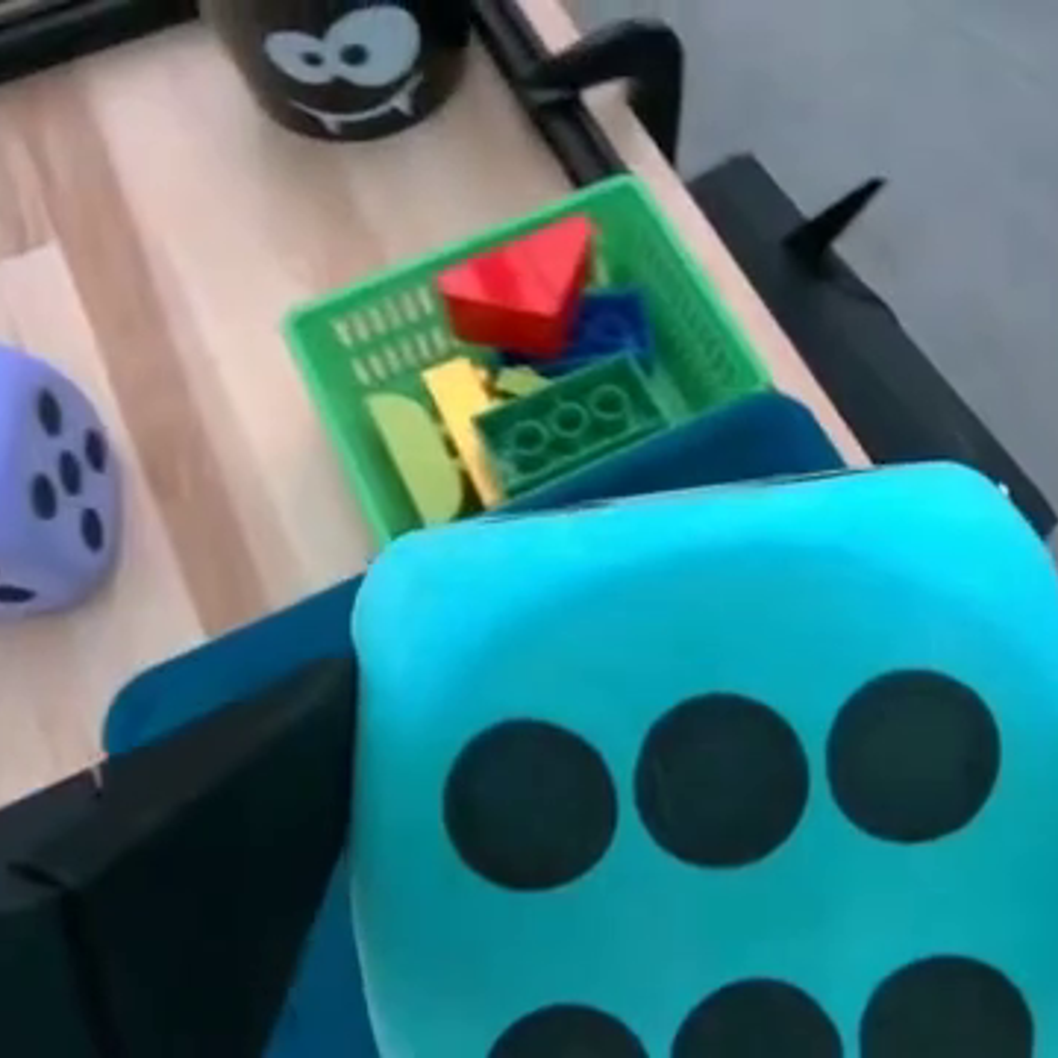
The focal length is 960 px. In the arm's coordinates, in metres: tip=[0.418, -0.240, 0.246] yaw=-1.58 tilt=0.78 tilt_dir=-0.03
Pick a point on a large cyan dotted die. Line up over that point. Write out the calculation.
Large cyan dotted die: pixel (712, 768)
Where the gripper would land: (718, 696)
Offset right in the image ~ -0.003 m
Offset up in the image ~ -0.011 m
Image right, in the arm's axes = (cos(yaw), sin(yaw)) = (cos(-1.58), sin(-1.58)) = (-0.009, -1.000)
Image up, in the arm's axes = (-sin(yaw), cos(yaw)) = (1.000, -0.009)
Move = offset right * image right + offset up * image up = -0.003 * (-0.009, -1.000) + (-0.011) * (1.000, -0.009) = (-0.011, 0.003) m
New position = tip + move = (0.418, -0.240) + (-0.011, 0.003) = (0.407, -0.237) m
Distance to move = sqrt((-0.011)**2 + 0.003**2) = 0.011 m
Lined up before the move (within 0.02 m)? 0.011 < 0.02, so yes
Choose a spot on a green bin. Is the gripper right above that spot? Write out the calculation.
Green bin: pixel (539, 351)
Where the gripper would land: (718, 696)
Offset right in the image ~ -0.041 m
Offset up in the image ~ 0.192 m
Image right, in the arm's axes = (cos(yaw), sin(yaw)) = (cos(-1.58), sin(-1.58)) = (-0.009, -1.000)
Image up, in the arm's axes = (-sin(yaw), cos(yaw)) = (1.000, -0.009)
Move = offset right * image right + offset up * image up = -0.041 * (-0.009, -1.000) + 0.192 * (1.000, -0.009) = (0.192, 0.039) m
New position = tip + move = (0.418, -0.240) + (0.192, 0.039) = (0.610, -0.201) m
Distance to move = sqrt(0.192**2 + 0.039**2) = 0.196 m
Lined up (within 0.02 m)? 0.196 >= 0.02, so no
